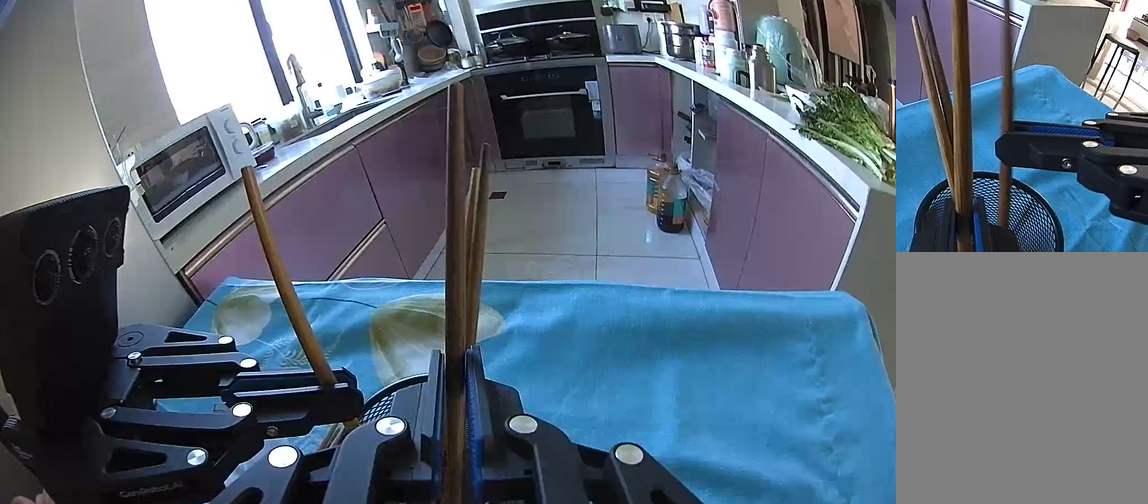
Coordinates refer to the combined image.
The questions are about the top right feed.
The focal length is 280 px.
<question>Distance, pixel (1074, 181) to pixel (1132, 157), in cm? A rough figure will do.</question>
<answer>24 centimetres</answer>
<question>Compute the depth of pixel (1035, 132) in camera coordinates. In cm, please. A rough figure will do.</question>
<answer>14 centimetres</answer>
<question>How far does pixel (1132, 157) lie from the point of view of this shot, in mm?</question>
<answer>114 millimetres</answer>
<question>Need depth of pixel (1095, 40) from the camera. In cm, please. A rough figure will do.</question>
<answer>116 centimetres</answer>
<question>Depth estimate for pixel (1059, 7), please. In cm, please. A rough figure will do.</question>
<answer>79 centimetres</answer>
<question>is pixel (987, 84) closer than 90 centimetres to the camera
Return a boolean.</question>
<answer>true</answer>
